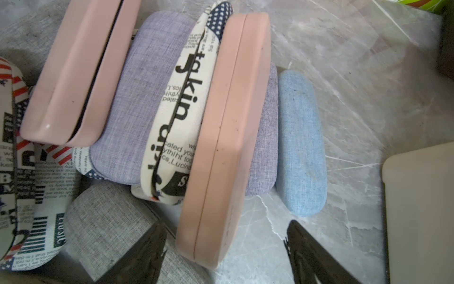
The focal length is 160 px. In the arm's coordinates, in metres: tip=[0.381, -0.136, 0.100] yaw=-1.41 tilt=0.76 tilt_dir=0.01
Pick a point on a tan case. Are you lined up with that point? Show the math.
Tan case: pixel (213, 201)
Where the gripper would land if lowered straight down: (226, 230)
Gap right in the picture ≈ -0.009 m
Gap up in the picture ≈ 0.016 m
Picture right, in the arm's axes = (cos(yaw), sin(yaw)) = (cos(-1.41), sin(-1.41)) = (0.160, -0.987)
Picture up, in the arm's axes = (-sin(yaw), cos(yaw)) = (0.987, 0.160)
Move = gap right × picture right + gap up × picture up = -0.009 × (0.160, -0.987) + 0.016 × (0.987, 0.160) = (0.014, 0.011) m
Target = tip + move = (0.381, -0.136) + (0.014, 0.011) = (0.395, -0.125) m
Length of the move = √(0.014² + 0.011²) = 0.018 m
Lined up (within 0.02 m)? 0.018 < 0.02, so yes
